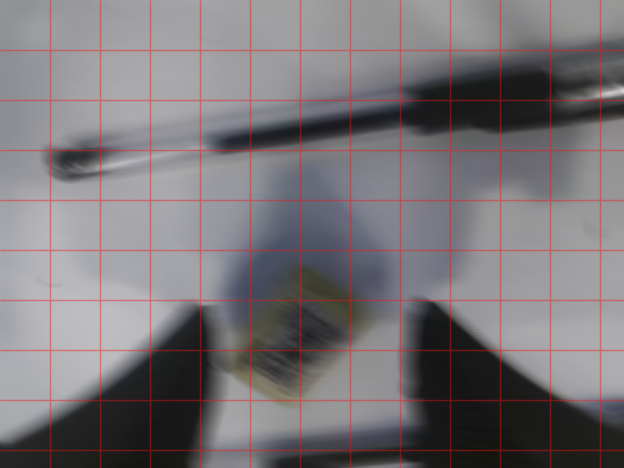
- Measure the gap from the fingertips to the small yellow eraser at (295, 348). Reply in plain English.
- I'd put it at 1 centimeter.
